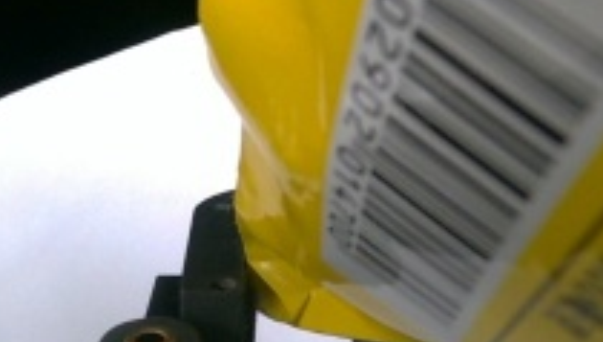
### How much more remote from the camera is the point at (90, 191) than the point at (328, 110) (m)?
0.250 meters.

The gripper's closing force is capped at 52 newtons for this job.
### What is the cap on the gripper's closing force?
52 newtons

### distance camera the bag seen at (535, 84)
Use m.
0.045 meters.

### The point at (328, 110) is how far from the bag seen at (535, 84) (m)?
0.020 meters.

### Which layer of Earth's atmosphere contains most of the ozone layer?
The stratosphere

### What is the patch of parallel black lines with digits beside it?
A barcode

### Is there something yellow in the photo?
Yes, there is.

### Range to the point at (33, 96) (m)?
0.378 meters.

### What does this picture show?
A close-up of a shiny yellow package with a barcode label, next to a black mechanical part, with a white surface and a dark area behind.

